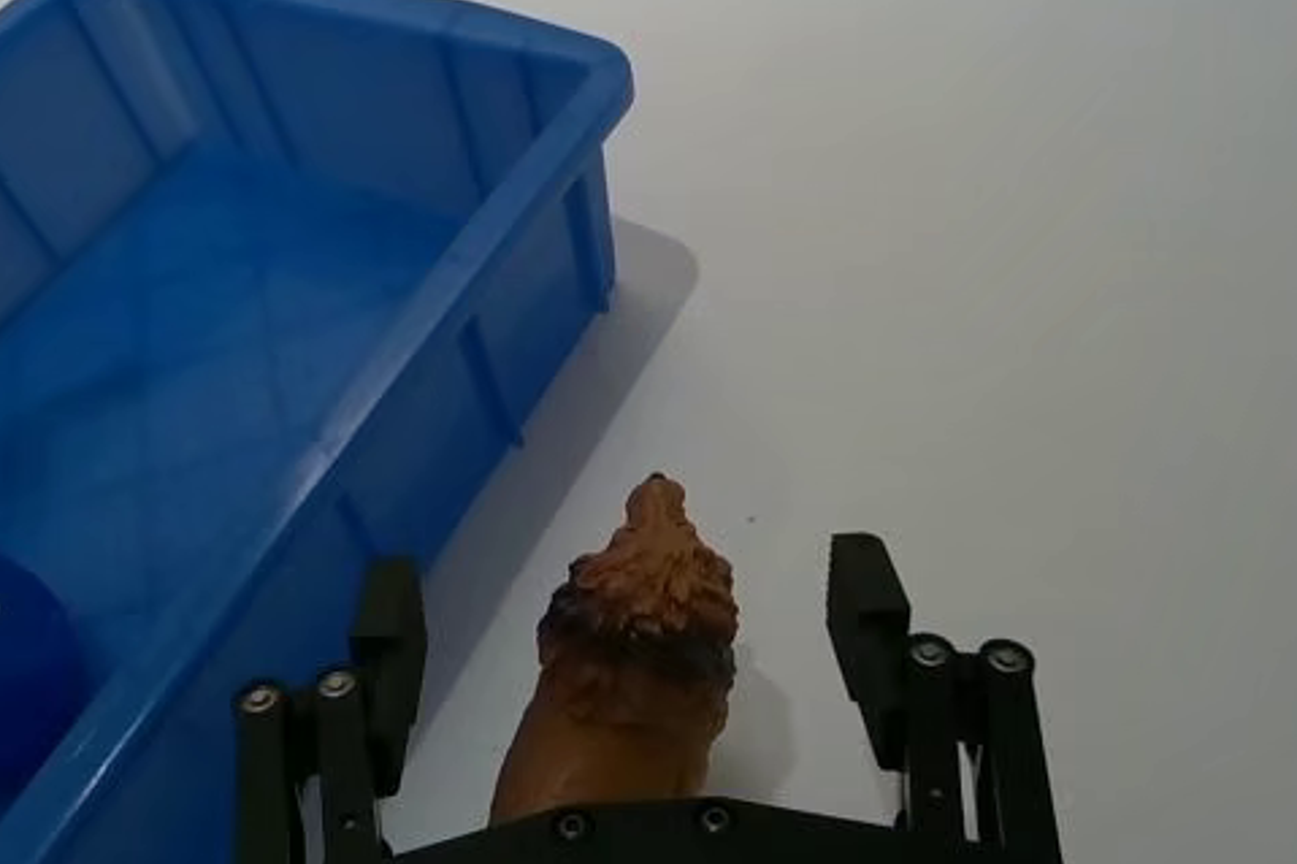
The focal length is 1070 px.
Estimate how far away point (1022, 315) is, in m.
0.272
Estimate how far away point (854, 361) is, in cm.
26.9
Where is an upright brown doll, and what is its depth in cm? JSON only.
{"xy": [624, 705], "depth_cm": 16.4}
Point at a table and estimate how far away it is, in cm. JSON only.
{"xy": [1087, 207], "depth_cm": 29.3}
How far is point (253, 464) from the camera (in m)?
0.268
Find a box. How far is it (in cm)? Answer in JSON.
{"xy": [358, 14], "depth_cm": 27.0}
